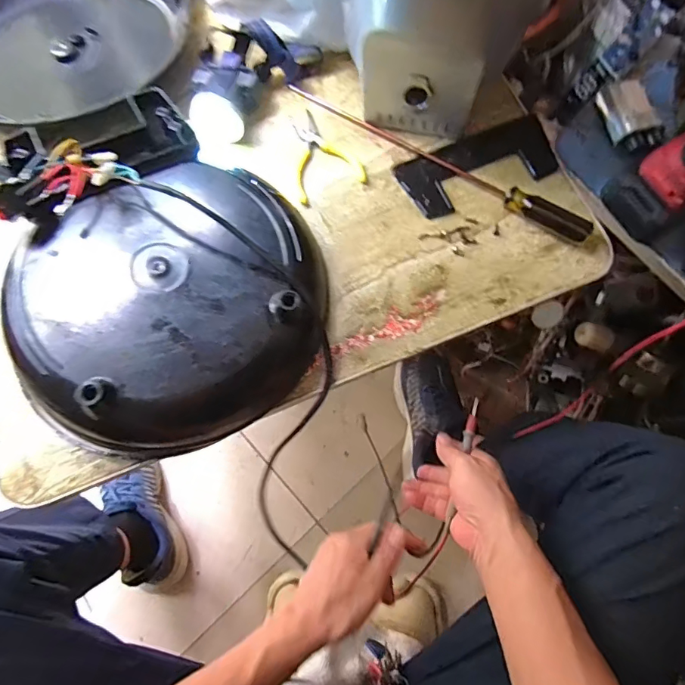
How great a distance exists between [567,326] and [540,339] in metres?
0.04

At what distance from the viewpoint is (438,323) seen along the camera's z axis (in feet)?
1.59

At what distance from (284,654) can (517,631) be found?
0.19 metres

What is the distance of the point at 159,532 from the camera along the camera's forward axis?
2.617 feet

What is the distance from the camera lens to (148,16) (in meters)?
0.69

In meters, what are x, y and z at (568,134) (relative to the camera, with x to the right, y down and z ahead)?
(0.268, -0.245, 0.556)

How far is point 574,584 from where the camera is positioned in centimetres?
40.9

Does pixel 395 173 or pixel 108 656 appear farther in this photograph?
pixel 395 173

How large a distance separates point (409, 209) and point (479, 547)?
0.35 metres

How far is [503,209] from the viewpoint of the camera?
0.52m

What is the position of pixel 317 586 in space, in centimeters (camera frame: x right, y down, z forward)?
(-2.2, 22.2, 42.8)

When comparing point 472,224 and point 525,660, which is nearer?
point 525,660

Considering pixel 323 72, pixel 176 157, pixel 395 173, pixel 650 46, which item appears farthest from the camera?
pixel 650 46

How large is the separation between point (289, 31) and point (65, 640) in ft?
2.24

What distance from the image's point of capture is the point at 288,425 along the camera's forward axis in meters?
0.92

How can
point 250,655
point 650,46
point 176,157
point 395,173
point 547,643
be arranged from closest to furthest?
point 547,643, point 250,655, point 176,157, point 395,173, point 650,46

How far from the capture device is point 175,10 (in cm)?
61.7

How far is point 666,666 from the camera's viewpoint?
14.67 inches

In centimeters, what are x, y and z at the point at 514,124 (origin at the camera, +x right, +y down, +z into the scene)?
(20.3, -25.7, 55.4)

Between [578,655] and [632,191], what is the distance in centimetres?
42.6

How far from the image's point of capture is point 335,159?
544 millimetres

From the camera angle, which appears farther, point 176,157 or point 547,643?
point 176,157

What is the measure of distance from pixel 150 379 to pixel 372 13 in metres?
0.39
